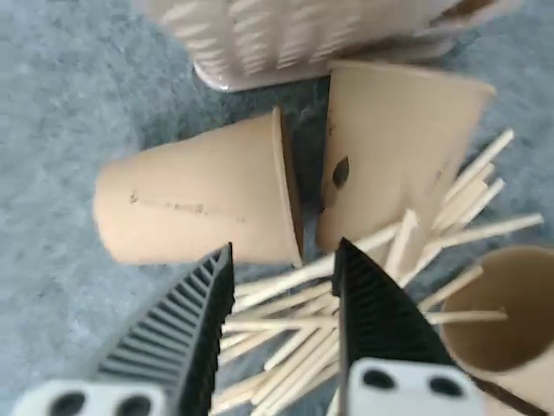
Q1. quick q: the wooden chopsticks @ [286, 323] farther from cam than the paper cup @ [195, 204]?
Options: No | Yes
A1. Yes

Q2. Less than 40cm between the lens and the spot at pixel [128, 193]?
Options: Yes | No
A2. Yes

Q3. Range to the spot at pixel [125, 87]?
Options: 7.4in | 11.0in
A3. 7.4in

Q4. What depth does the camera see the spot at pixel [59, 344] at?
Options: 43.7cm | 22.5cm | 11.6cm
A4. 22.5cm

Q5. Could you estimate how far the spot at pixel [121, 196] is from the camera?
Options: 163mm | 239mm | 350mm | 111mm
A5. 163mm

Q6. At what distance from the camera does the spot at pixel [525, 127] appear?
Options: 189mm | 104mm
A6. 189mm

